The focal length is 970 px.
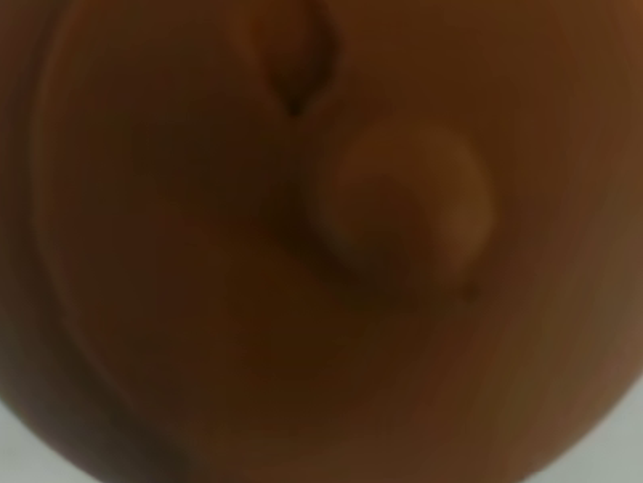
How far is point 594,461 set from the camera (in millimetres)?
194

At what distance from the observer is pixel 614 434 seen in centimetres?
19.3

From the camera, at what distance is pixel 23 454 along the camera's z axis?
0.581 feet

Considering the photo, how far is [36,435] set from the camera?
0.175 m

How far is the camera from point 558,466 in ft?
0.634

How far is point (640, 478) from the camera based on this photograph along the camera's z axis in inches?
7.72
